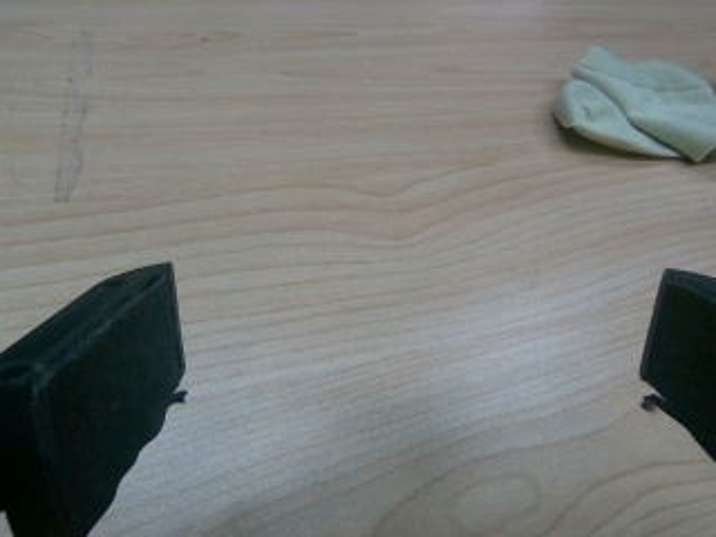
Relative to the camera, is the spot at (x=663, y=142) farther off than the spot at (x=435, y=455)? (yes/no) yes
Relative to the camera, is the spot at (x=368, y=280) farther off than the spot at (x=415, y=25)? (yes/no) no
Relative to the camera, is the spot at (x=81, y=92) farther off than the spot at (x=522, y=491)? (yes/no) yes
Find the distance between the spot at (x=314, y=446) and the camera. 12.5 cm
If I drew a straight line from the spot at (x=81, y=92) to the spot at (x=522, y=491), how long would it be? 24.8 cm
